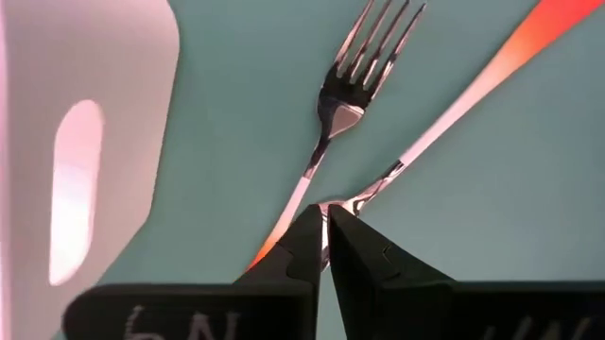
[request] Find the depth of the spot at pixel 257,164.
a: 14.1 centimetres b: 20.7 centimetres
[reply] a
[request] Estimate depth: the spot at pixel 462,272.
a: 8.4 centimetres b: 15.0 centimetres
[reply] b
[request] Which lies at the greater depth: the spot at pixel 529,298 or the spot at pixel 371,192?
a: the spot at pixel 371,192 b: the spot at pixel 529,298
[reply] a
[request] Camera distance of the spot at pixel 320,201?
a: 23.6 centimetres b: 14.4 centimetres
[reply] b
[request] Give the depth of the spot at pixel 318,192 relative to the camera.
a: 14.2 centimetres b: 6.5 centimetres c: 9.7 centimetres d: 21.0 centimetres
[reply] a
